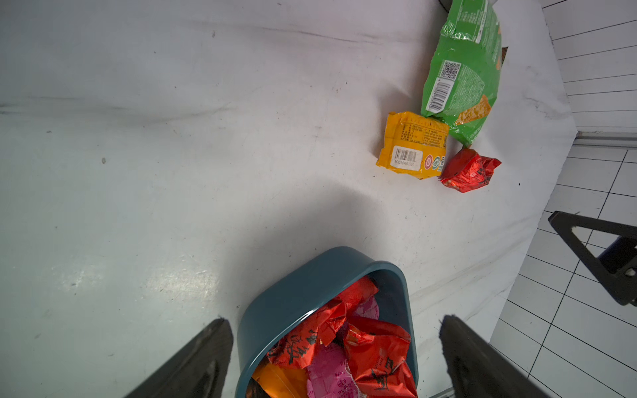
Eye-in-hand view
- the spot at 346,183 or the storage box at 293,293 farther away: the spot at 346,183
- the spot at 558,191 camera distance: 609 mm
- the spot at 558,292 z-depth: 578 mm
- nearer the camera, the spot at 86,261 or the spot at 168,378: the spot at 168,378
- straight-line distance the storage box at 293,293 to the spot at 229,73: 162 mm
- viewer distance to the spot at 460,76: 223 mm
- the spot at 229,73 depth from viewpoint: 154 mm
